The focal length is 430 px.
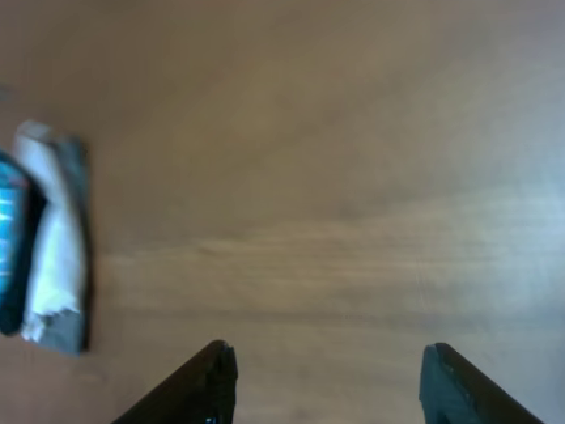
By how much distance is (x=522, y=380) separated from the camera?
253 mm

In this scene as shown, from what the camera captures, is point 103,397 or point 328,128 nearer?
point 328,128

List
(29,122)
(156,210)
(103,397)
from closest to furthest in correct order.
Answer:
(156,210) → (103,397) → (29,122)

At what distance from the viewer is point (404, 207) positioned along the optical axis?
311 mm

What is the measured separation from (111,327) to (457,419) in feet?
1.99

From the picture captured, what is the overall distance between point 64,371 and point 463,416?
2.516ft

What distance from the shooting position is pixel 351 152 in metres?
0.35

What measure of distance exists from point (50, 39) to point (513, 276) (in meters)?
0.80

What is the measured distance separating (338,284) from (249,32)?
269 mm

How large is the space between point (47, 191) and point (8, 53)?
0.33 metres

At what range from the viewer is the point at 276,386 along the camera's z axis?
396mm

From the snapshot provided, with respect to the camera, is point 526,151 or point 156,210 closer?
point 526,151

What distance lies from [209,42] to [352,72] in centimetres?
20.2

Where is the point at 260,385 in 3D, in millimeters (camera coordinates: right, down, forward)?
(-19, 165, 410)

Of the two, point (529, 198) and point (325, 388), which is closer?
point (529, 198)

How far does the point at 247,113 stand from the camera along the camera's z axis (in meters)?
0.43

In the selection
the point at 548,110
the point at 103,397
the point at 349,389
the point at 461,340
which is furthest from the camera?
the point at 103,397

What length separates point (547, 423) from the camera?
0.796 feet

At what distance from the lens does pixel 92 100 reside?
666 millimetres

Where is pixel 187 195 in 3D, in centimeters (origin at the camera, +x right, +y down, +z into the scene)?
(-10.6, -1.9, 49.6)

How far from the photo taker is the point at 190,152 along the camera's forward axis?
1.627 feet

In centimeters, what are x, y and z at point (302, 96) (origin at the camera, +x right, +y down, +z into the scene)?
(1.9, -10.5, 38.4)

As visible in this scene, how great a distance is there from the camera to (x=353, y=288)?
0.34 m
